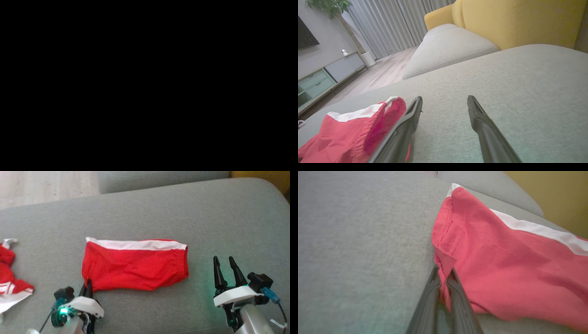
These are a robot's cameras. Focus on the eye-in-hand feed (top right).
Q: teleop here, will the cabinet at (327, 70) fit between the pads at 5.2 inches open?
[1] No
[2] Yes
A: [1]
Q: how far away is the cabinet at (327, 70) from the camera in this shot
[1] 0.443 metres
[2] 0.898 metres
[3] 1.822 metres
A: [3]
